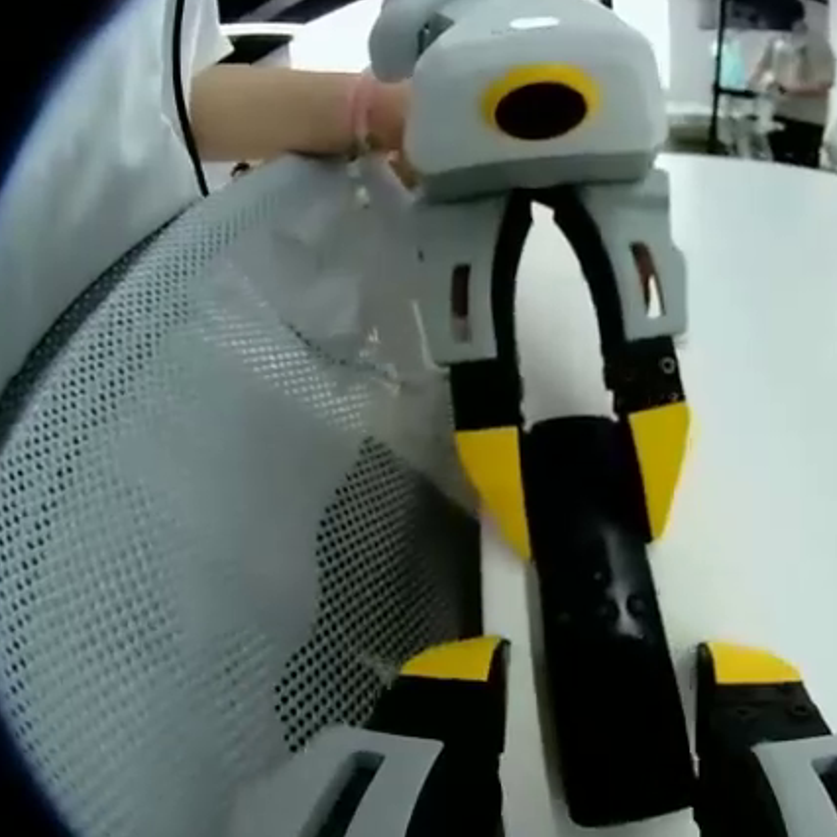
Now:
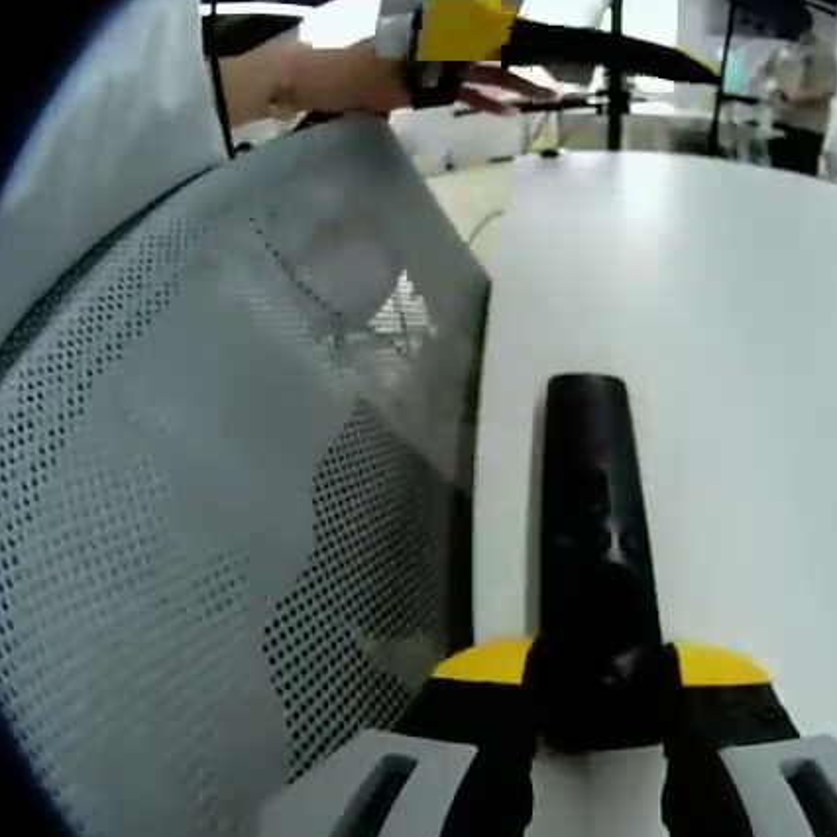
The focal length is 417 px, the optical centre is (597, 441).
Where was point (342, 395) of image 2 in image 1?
[347, 436]
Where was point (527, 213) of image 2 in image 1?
hidden
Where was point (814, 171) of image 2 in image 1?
[816, 163]
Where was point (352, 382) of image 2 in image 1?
[357, 421]
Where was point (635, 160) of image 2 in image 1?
hidden
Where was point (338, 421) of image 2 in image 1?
[344, 461]
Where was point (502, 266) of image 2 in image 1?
hidden
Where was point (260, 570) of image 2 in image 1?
[275, 619]
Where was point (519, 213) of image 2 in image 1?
hidden
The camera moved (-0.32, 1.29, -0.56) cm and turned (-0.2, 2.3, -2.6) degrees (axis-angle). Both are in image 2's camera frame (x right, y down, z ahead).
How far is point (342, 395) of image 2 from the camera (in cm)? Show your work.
Same point in image 1: (347, 436)
Lens distortion: too large to triangulate
Depth ≈ 17.8 cm
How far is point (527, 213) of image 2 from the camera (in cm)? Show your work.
Same point in image 1: hidden, so can't triangulate
Depth ≈ 37.1 cm
